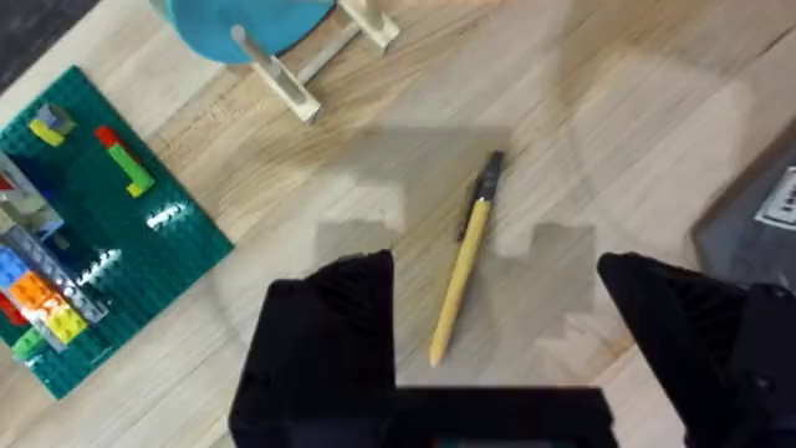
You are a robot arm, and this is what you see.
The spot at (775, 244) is 0.046 m above the table.
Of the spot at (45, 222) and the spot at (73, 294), the spot at (45, 222) is lower.
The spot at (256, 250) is 0.000 m above the table.
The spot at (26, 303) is 0.070 m above the table.
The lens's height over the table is 0.301 m.
